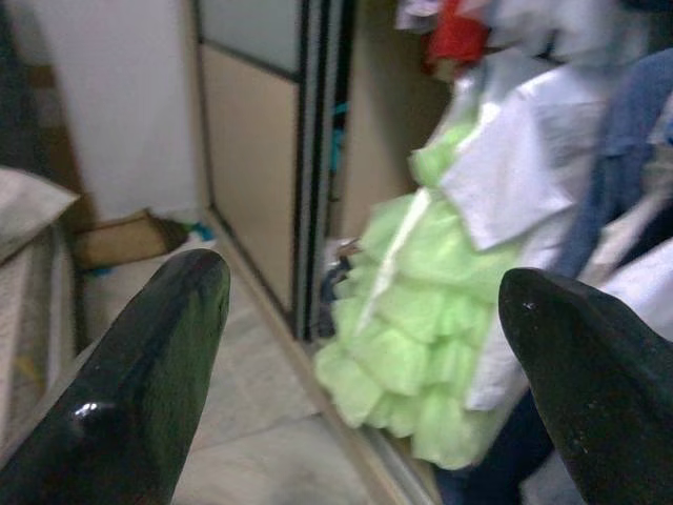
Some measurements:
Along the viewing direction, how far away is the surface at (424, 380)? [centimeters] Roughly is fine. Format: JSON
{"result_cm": 64}
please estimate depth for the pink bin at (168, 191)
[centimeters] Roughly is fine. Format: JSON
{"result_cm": null}
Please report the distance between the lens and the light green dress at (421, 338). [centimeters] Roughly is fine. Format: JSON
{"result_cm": 63}
